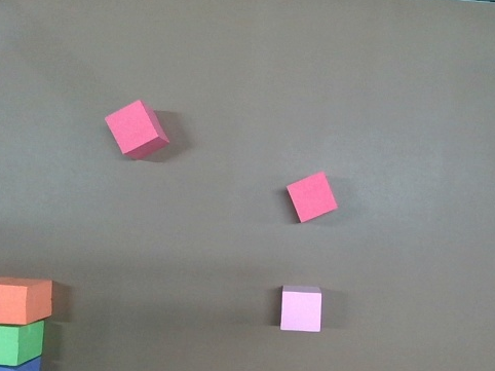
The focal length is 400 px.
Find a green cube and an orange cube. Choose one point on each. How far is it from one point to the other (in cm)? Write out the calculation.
Green cube: pixel (5, 345), depth: about 59.6 cm
Orange cube: pixel (16, 301), depth: about 58.9 cm
Offset across the image: about 7.2 cm
Depth offset = 59.6 - 58.9 = 0.7 cm
Total distance = sqrt(offset across the image^2 + depth offset^2) = sqrt(7.2^2 + 0.7^2) = 7.2 cm
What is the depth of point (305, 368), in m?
0.667
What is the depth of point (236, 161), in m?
0.642
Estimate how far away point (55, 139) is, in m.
0.637
